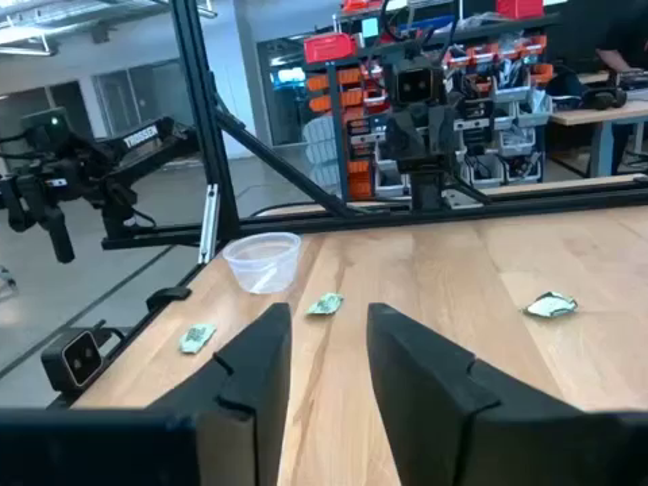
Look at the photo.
### Which sits closer to the camera, point (492, 353) or point (165, 83), in this frame?
Point (492, 353)

### What depth does the camera see point (434, 189) at? No need to be exact.
74 cm

### How long would a straight line from point (492, 353) to point (370, 232) be? No need to be exact.
36 cm

